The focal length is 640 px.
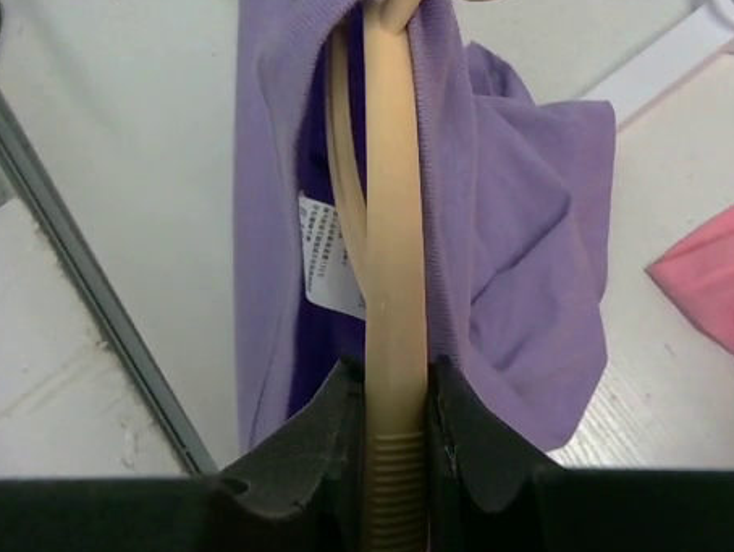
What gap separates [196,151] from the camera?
1.461 feet

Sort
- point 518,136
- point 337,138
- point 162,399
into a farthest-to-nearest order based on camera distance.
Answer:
point 162,399, point 518,136, point 337,138

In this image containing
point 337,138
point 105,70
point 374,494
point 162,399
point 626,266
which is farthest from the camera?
point 105,70

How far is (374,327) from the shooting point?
0.12 m

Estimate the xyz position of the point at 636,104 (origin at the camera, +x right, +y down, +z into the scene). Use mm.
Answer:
(167, -107, 385)

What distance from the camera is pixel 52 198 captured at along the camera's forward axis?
18.05 inches

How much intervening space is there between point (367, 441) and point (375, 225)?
41 mm

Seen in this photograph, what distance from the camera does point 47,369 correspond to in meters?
0.43

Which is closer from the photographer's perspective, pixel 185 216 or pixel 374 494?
pixel 374 494

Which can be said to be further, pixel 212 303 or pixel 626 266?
pixel 212 303

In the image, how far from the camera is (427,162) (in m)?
0.14

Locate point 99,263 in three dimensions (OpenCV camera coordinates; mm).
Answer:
(-183, -9, 445)

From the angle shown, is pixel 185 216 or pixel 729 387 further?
pixel 185 216

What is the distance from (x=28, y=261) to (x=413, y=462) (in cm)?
41.4

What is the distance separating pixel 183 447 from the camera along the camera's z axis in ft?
1.35

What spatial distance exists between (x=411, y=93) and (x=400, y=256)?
1.45 inches

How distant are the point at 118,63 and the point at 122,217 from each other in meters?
0.12

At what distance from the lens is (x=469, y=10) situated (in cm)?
42.7

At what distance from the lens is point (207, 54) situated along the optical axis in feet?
1.50

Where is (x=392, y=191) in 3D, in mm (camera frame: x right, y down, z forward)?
(5, -17, 128)

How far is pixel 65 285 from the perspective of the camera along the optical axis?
0.44m

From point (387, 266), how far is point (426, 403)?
0.03 meters

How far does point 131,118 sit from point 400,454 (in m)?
0.41
